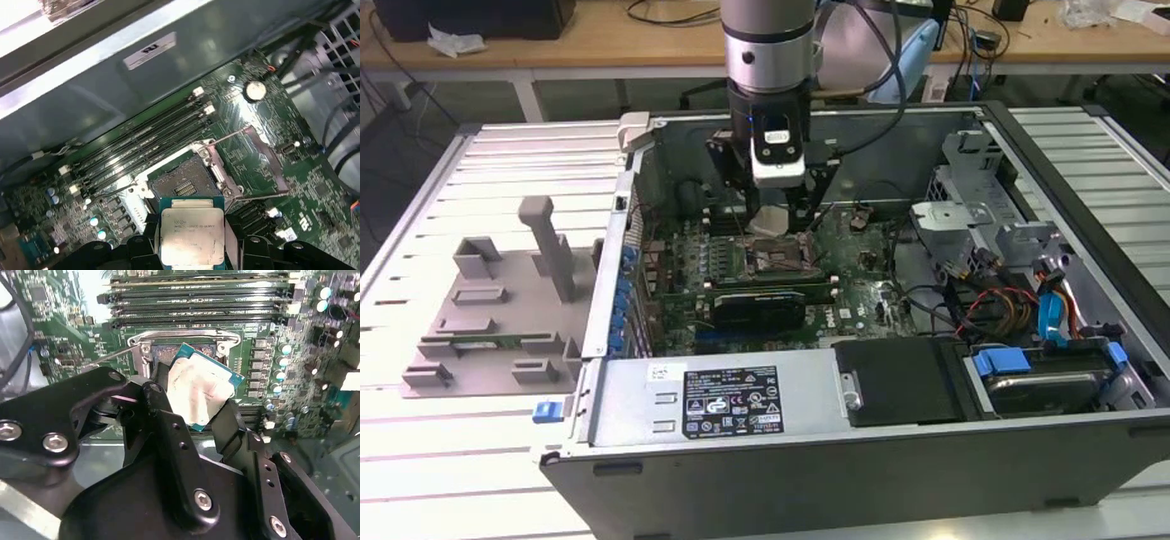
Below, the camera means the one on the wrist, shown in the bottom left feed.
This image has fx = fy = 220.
How far apart, point to point, are the cpu located at [202, 391] and the point at [244, 453]? I need it in centimetres. Round it. -> 5 cm
How far apart, point to point, are the open motherboard socket located at [168, 352] and the point at [258, 372]? I need it in centimetres. Round it. -> 9 cm
How far apart, point to point, are the point at [27, 294] and the point at [162, 477]? I need it in centimetres. Round it. -> 21 cm
How far apart, point to point, are the point at [329, 379] and the point at [139, 342]? I need it in centimetres. Round it. -> 18 cm
How far away from the viewer does the open motherboard socket located at [168, 352] sit? I need it in centimetres. Round it. -> 21 cm
